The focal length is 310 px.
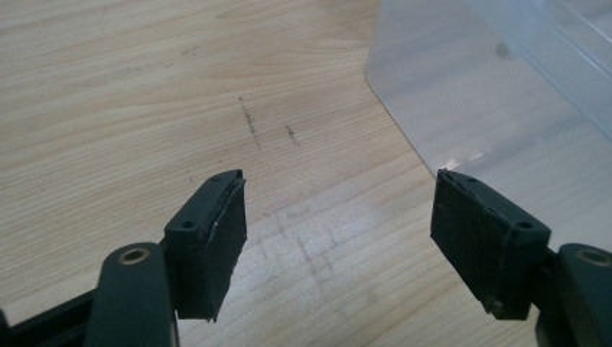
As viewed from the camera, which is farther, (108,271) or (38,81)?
(38,81)

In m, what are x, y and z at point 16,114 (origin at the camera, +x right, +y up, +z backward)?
(-0.180, 0.037, -0.193)

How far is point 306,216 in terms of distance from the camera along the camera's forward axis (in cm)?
16.9

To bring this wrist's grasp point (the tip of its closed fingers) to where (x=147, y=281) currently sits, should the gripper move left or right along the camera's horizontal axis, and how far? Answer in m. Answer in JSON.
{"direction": "left", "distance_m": 0.039}

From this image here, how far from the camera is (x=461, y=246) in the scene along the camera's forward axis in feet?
0.287

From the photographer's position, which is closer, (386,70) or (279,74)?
(386,70)

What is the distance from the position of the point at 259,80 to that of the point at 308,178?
0.261ft

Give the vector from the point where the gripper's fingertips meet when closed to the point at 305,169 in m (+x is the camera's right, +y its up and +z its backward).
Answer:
(-0.010, 0.010, -0.068)

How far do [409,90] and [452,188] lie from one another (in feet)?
0.322

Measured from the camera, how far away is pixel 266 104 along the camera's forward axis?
0.659ft

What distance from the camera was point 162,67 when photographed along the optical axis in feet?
0.699

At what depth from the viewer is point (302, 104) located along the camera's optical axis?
0.202 meters

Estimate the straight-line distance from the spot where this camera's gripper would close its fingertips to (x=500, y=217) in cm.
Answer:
5.4

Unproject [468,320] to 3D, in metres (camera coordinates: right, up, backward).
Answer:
(0.077, -0.069, -0.148)

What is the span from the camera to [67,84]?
0.205 metres

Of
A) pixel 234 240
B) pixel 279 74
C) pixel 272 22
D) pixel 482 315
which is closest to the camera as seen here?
pixel 234 240

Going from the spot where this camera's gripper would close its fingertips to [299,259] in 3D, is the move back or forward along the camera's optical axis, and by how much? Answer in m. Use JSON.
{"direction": "forward", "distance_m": 0.045}

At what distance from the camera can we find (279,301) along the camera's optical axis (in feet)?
0.491

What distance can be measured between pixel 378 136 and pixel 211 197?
134 mm

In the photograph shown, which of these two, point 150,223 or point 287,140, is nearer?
point 150,223

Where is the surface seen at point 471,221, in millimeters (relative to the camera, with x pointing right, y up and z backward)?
(44, -13, -83)

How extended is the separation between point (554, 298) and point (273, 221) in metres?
0.124

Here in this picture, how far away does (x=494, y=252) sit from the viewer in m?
0.074

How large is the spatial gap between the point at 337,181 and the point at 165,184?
9.7 centimetres

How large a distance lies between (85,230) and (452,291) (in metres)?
0.190

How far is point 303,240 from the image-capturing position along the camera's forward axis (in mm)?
163

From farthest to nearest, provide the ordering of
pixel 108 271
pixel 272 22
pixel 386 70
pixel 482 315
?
pixel 272 22 → pixel 386 70 → pixel 482 315 → pixel 108 271
